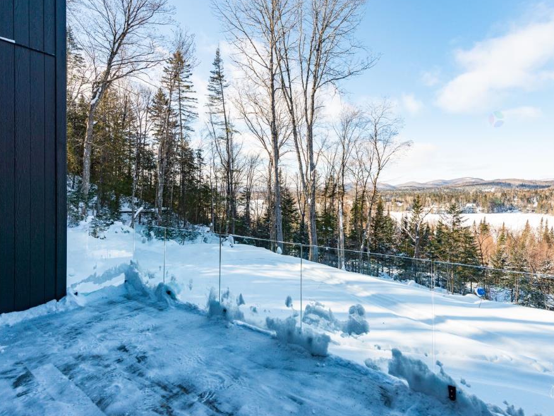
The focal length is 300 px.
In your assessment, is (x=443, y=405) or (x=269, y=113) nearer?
(x=443, y=405)

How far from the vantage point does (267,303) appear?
3.15 m

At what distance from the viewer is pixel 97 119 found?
44.0 feet

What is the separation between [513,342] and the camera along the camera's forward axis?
185 cm

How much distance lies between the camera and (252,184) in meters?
21.4

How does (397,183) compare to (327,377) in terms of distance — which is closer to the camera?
(327,377)

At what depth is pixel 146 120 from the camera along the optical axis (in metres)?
16.3

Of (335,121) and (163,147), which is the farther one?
(335,121)

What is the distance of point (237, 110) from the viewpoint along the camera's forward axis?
12065 millimetres

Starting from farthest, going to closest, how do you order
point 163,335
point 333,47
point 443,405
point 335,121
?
point 335,121 → point 333,47 → point 163,335 → point 443,405

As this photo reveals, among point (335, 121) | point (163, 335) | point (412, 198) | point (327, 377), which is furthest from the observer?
point (412, 198)

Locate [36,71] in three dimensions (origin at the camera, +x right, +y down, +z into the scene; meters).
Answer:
(-2.75, -1.57, 3.54)

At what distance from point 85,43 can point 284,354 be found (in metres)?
12.0

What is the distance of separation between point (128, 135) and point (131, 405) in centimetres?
1736

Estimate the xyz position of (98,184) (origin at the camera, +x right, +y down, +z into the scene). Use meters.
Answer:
(-7.97, -1.07, 13.74)

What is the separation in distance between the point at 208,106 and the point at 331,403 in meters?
17.3

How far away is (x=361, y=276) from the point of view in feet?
9.91

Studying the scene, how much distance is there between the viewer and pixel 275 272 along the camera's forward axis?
3660 millimetres

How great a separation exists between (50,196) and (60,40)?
191 centimetres

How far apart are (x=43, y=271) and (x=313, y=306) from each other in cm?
317

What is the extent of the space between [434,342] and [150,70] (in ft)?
39.1

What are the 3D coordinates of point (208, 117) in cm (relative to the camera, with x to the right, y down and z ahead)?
(-393, -519, 1729)

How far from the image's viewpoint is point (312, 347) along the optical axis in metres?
2.58
